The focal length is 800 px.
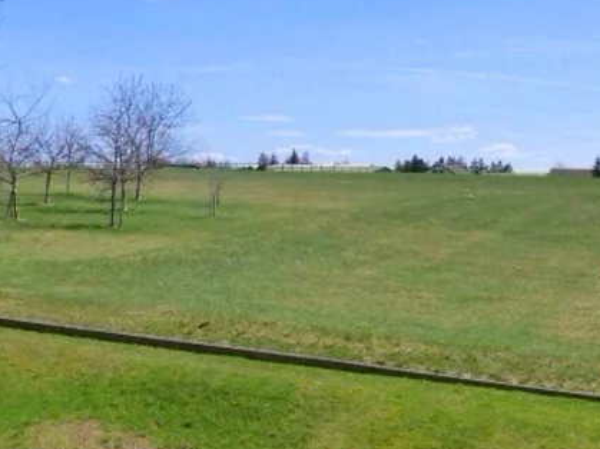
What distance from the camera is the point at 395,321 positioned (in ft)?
56.0

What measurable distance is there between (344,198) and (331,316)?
124 feet

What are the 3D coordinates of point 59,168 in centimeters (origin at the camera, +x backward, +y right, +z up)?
(-4495, -1400, 326)

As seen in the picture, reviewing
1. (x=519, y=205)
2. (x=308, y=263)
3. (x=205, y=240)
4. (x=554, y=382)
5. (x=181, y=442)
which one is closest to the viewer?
(x=181, y=442)

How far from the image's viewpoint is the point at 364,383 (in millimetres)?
12880

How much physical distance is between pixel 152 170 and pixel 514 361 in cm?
3527

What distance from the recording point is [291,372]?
13.3 metres

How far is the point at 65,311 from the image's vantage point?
55.5 feet

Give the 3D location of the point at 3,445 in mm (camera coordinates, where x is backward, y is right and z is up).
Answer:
(-10785, -4095, -3063)

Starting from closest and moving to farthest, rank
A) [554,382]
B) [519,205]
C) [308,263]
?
[554,382] < [308,263] < [519,205]

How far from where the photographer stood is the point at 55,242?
2974 centimetres

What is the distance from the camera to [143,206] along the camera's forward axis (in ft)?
153

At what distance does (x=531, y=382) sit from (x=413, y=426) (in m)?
2.98

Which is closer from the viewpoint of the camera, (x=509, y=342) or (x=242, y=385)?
(x=242, y=385)

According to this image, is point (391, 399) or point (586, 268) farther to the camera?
point (586, 268)

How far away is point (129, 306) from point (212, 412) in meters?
6.23

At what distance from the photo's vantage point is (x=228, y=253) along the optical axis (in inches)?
1082

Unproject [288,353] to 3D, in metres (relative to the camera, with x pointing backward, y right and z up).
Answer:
(-14.26, -0.23, -2.27)

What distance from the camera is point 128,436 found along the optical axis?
36.5 ft

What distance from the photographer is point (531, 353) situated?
14.7 m

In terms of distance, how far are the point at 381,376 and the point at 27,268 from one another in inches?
516

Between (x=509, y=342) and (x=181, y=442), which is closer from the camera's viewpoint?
(x=181, y=442)

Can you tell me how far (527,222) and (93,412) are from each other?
3184 centimetres
